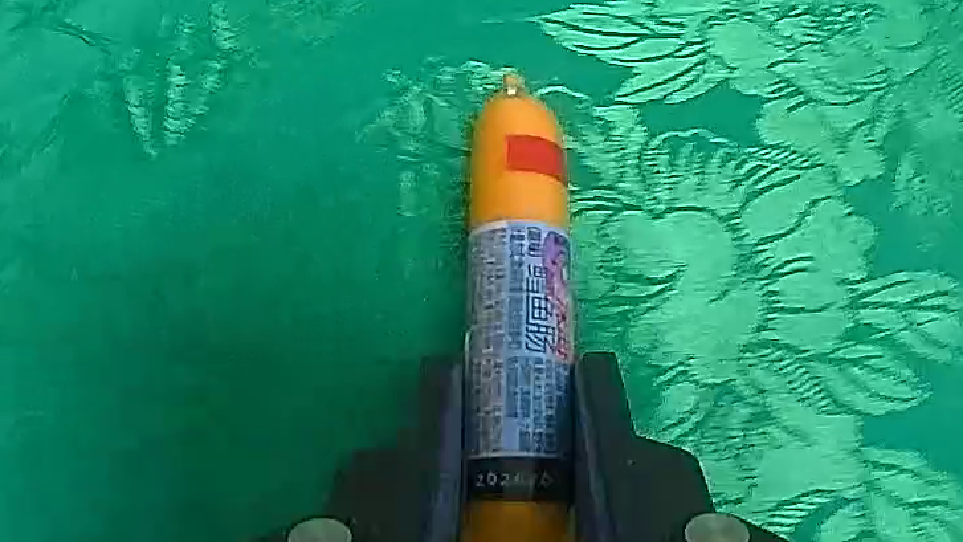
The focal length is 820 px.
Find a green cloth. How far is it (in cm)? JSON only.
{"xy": [237, 56], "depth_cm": 16.3}
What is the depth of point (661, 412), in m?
0.126
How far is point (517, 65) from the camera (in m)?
0.159
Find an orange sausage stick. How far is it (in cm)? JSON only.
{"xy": [521, 322], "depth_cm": 11.7}
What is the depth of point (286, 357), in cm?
13.2
